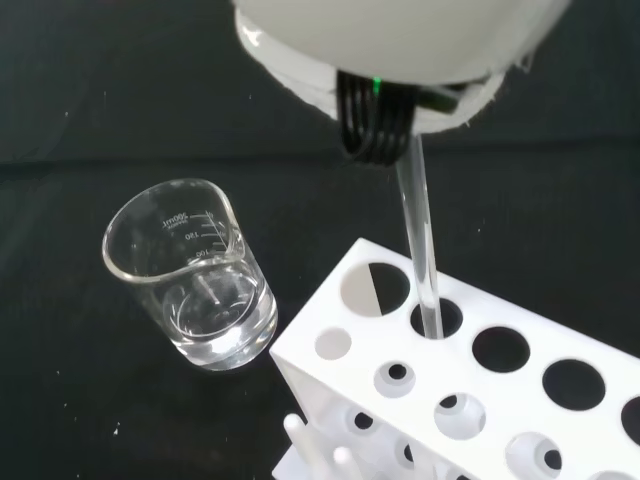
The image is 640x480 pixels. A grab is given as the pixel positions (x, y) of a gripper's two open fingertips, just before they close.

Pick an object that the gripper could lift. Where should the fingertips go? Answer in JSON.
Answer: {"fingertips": [[111, 307], [260, 219]]}

